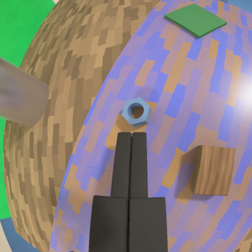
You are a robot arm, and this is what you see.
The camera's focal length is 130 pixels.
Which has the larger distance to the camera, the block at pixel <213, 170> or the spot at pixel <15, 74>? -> the spot at pixel <15, 74>
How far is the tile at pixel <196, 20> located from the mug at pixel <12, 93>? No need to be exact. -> 288 mm
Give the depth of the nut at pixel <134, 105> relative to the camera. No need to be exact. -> 139 mm
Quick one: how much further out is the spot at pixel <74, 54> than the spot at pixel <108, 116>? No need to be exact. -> 52 mm
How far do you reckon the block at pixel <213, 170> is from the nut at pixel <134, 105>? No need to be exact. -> 100 mm
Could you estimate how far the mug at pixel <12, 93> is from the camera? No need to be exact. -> 138 mm
